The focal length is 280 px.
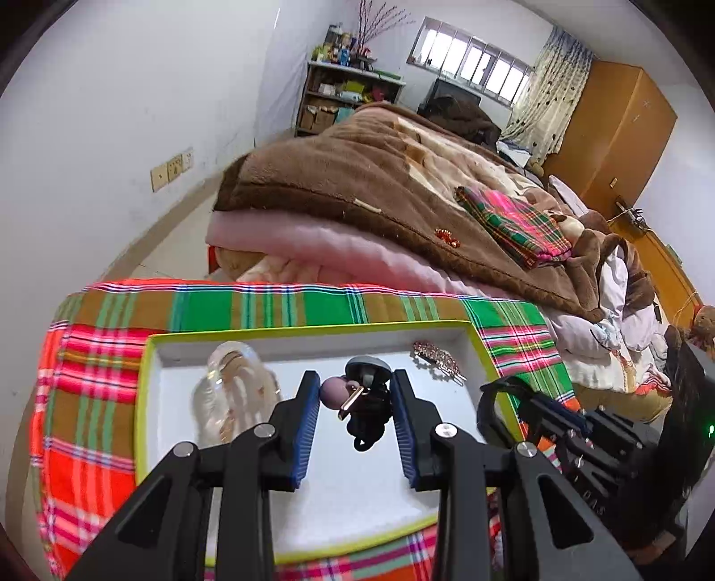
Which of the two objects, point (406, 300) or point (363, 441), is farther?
point (406, 300)

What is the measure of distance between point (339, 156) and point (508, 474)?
1.566 ft

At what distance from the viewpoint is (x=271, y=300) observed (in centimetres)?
24.0

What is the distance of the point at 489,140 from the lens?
1.735 meters

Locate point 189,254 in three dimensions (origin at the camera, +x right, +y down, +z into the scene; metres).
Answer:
(-0.618, -0.203, 0.891)

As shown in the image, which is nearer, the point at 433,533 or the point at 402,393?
the point at 402,393

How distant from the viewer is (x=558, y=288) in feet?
1.599

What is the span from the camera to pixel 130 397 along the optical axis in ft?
0.495

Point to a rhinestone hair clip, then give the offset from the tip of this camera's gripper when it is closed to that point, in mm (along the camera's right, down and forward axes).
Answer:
(438, 358), offset (80, 12, 115)

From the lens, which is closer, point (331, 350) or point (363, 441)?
point (363, 441)

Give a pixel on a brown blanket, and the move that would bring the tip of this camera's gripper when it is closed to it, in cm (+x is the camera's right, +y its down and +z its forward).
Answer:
(380, 179), offset (4.6, -25.2, 29.7)

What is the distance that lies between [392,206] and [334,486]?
0.383 meters

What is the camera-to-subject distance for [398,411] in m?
0.096

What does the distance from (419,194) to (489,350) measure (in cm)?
35.4

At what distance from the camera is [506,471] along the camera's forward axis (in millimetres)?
62

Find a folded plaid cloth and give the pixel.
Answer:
(514, 224)

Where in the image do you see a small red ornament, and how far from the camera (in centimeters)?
(448, 238), 45.9 centimeters

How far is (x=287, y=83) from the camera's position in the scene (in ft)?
4.271

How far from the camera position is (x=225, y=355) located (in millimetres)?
166

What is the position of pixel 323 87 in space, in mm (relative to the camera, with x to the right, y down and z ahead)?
(-225, -1671, 1584)
